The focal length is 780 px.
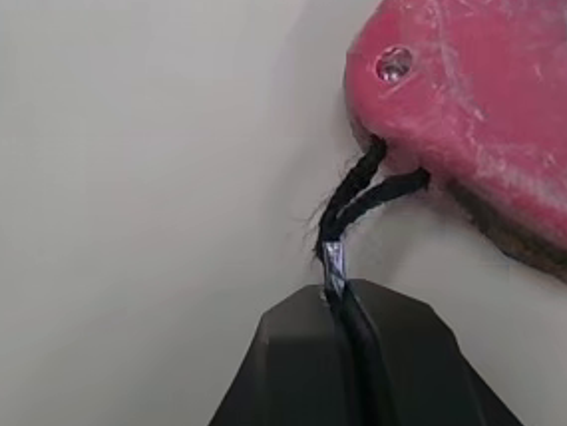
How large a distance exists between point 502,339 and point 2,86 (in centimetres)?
8.3

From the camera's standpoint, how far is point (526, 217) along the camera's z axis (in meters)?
0.10

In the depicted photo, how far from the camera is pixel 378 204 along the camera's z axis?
0.11 meters

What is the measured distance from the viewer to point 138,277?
0.11 m

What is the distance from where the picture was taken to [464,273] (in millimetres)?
106

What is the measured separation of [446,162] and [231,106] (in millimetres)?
36

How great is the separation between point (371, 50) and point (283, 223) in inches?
1.03

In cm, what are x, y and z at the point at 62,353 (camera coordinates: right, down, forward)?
(-3.0, 1.9, 10.7)

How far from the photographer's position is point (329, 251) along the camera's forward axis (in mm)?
103

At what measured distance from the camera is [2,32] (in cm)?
12.8

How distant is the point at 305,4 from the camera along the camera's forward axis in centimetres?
12.6

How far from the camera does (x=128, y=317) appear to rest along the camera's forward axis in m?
0.11

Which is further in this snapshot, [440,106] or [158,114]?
[158,114]

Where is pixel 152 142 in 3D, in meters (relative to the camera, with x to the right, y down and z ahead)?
(-0.020, -0.011, 0.119)

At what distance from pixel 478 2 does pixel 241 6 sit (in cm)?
3.9

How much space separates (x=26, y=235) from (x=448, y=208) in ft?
0.20

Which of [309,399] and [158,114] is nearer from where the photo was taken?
[309,399]

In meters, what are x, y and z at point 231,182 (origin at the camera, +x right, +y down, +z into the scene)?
(-0.008, -0.004, 0.115)

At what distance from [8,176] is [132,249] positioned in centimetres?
2.3

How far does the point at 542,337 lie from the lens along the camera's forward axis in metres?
0.10

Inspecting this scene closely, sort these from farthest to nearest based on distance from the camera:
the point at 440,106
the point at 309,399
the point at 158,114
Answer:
the point at 158,114
the point at 440,106
the point at 309,399

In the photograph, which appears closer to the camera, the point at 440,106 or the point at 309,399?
the point at 309,399

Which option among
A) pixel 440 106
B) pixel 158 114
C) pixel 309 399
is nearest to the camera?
pixel 309 399
